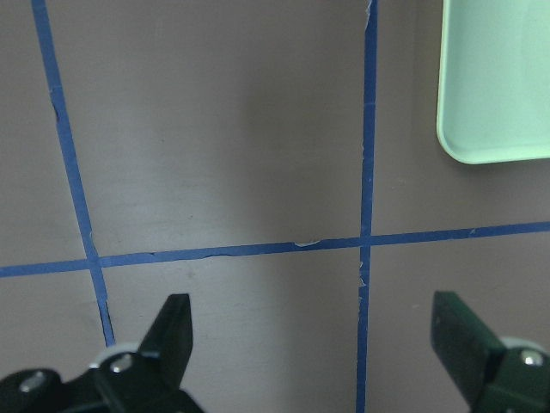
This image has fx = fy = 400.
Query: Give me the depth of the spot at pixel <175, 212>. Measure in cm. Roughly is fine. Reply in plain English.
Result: In camera coordinates, the spot at pixel <175, 212> has a depth of 34 centimeters.
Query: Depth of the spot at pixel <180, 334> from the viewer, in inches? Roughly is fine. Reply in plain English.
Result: The camera is separated from the spot at pixel <180, 334> by 5 inches.
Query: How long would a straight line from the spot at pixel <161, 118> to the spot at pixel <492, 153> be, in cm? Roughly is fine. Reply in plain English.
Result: The 3D distance between the spot at pixel <161, 118> and the spot at pixel <492, 153> comes to 28 centimeters.
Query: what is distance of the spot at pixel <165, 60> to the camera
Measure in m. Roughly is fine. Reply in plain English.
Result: In this image, the depth of the spot at pixel <165, 60> is roughly 0.30 meters.
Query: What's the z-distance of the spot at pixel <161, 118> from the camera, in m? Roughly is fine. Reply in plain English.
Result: From the viewpoint of this photo, the spot at pixel <161, 118> is 0.31 meters away.
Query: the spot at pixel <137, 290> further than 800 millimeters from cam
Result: no
